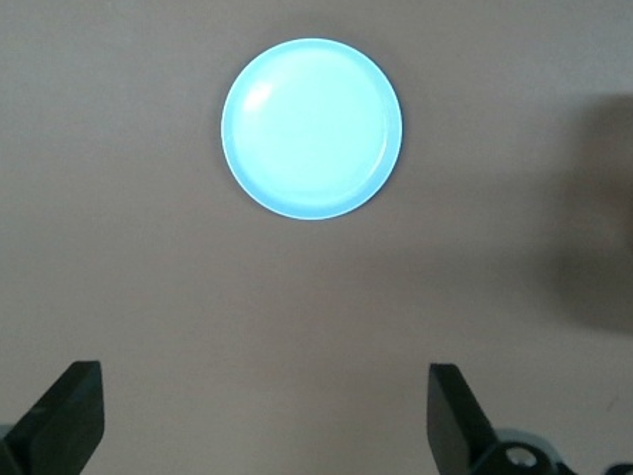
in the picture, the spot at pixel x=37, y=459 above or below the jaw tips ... Below.
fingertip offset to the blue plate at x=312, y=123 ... Right by 2.3 cm, up by 9.1 cm and forward by 42.6 cm.
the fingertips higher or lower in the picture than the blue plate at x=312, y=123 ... Lower.
